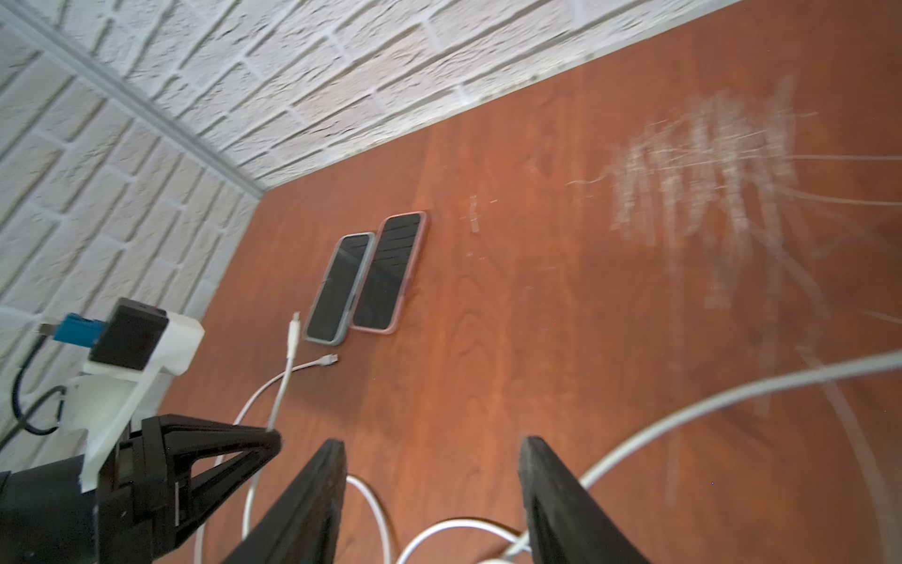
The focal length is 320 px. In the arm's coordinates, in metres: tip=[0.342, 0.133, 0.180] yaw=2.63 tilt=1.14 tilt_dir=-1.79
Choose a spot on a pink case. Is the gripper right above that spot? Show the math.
Pink case: pixel (424, 218)
Where the gripper would land: (566, 487)
Error right in the picture: about -0.115 m
Error up in the picture: about 0.275 m
Picture right, in the arm's axes = (cos(yaw), sin(yaw)) = (cos(2.63), sin(2.63)) = (-0.872, 0.490)
Picture up, in the arm's axes = (-sin(yaw), cos(yaw)) = (-0.490, -0.872)
Move = error right * picture right + error up * picture up = -0.115 * (-0.872, 0.490) + 0.275 * (-0.490, -0.872) = (-0.034, -0.296) m
Goal = tip + move = (0.342, 0.133) + (-0.034, -0.296) = (0.308, -0.163) m
Length of the move = sqrt((-0.034)^2 + (-0.296)^2) = 0.298 m
Lined up (within 0.02 m)? 0.298 >= 0.02, so no
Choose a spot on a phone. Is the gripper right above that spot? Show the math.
Phone: pixel (380, 298)
Where the gripper would land: (566, 487)
Error right in the picture: about -0.175 m
Error up in the picture: about 0.181 m
Picture right, in the arm's axes = (cos(yaw), sin(yaw)) = (cos(2.63), sin(2.63)) = (-0.872, 0.490)
Picture up, in the arm's axes = (-sin(yaw), cos(yaw)) = (-0.490, -0.872)
Move = error right * picture right + error up * picture up = -0.175 * (-0.872, 0.490) + 0.181 * (-0.490, -0.872) = (0.064, -0.244) m
Goal = tip + move = (0.342, 0.133) + (0.064, -0.244) = (0.406, -0.111) m
Length of the move = sqrt(0.064^2 + (-0.244)^2) = 0.252 m
Lined up (within 0.02 m)? 0.252 >= 0.02, so no
